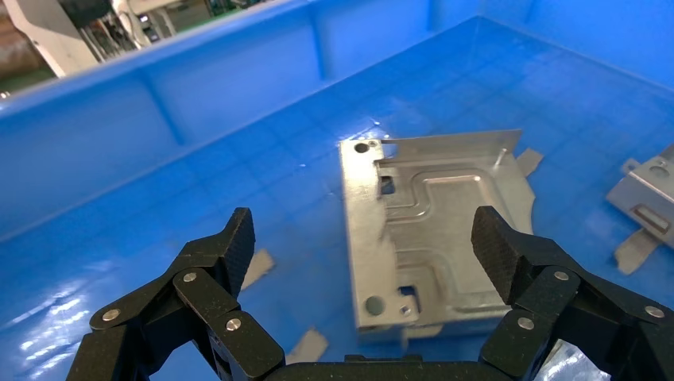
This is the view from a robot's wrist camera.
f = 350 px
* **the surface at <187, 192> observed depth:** 38.6 cm
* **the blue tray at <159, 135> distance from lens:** 39.4 cm
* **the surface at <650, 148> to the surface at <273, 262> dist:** 41.9 cm
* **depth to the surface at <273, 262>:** 31.8 cm
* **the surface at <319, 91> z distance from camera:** 49.2 cm
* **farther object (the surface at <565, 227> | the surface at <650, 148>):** the surface at <650, 148>
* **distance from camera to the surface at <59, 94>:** 31.7 cm
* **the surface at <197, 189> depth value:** 38.8 cm
